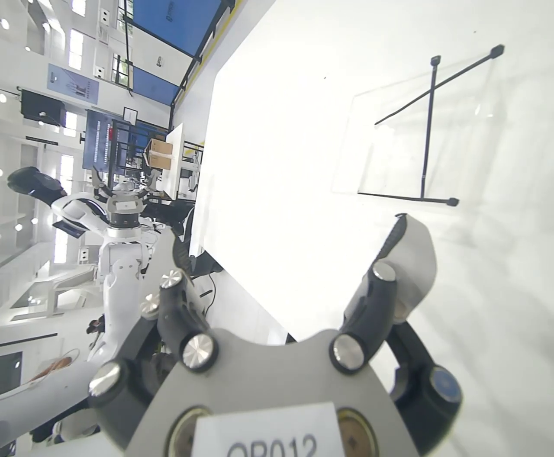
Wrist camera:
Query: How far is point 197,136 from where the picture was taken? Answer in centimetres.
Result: 336.9 centimetres
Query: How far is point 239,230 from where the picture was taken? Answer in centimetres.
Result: 42.0 centimetres
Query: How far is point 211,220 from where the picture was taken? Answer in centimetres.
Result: 56.2 centimetres
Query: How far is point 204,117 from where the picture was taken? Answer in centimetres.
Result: 302.9 centimetres
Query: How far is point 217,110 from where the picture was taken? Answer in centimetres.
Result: 63.1 centimetres
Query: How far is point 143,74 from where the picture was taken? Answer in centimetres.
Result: 362.9 centimetres
